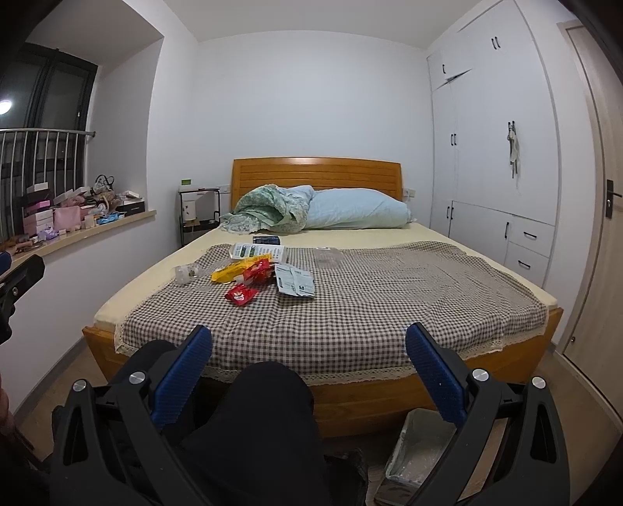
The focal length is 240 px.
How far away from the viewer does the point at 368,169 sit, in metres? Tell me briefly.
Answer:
About 2.25 meters from the camera.
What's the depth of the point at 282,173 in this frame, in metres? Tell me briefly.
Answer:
About 2.20 meters from the camera.
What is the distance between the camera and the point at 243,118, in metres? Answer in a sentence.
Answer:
The depth is 2.07 meters.
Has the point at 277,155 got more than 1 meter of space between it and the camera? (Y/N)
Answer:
Y.
